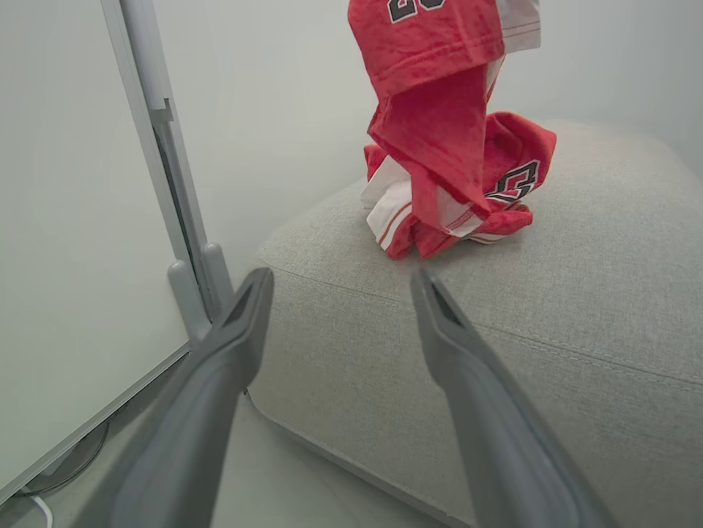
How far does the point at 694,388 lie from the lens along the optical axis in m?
0.228

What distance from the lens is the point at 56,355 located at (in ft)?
1.610

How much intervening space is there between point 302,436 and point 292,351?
0.502 ft

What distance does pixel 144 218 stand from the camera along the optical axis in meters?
0.567

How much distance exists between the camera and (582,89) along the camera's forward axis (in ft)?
3.268

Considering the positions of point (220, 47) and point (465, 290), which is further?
point (220, 47)

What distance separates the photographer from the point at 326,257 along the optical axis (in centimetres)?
38.7

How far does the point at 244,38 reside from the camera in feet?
2.131

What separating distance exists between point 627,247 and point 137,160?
0.636 m

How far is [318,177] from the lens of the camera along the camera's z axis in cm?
95.5

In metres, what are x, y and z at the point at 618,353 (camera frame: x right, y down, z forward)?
(0.190, 0.064, 0.251)

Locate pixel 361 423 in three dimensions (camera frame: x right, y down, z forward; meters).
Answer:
(0.011, 0.167, 0.378)

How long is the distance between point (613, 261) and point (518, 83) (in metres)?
0.994

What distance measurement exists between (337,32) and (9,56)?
28.02 inches

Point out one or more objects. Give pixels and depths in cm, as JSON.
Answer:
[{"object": "grey seat", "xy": [616, 292], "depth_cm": 28.1}, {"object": "slanted metal post", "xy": [178, 182], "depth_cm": 60.8}]

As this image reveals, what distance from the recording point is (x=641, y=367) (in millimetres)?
243

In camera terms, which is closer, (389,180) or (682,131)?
(389,180)

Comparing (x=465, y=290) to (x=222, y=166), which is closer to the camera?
(x=465, y=290)
